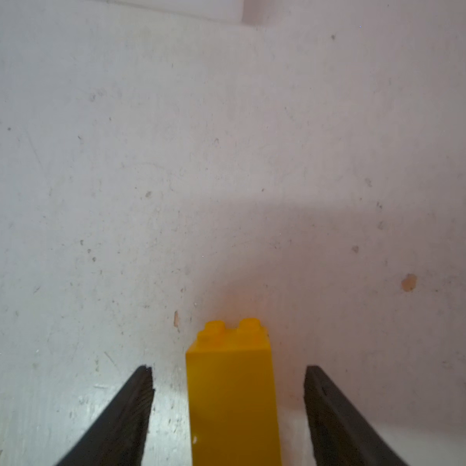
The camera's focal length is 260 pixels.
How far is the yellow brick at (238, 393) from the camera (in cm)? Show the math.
Actual size: about 3.3 cm
Opposite edges: (188, 397), (274, 391)
Size in pixels = sqrt((274 - 188)^2 + (397 - 391)^2) = 86 px
Depth = focal length * actual size / size in pixels = 260 * 3.3 / 86 = 10.0 cm
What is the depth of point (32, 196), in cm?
14.4
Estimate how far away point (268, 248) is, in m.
0.13
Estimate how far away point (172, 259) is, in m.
0.13
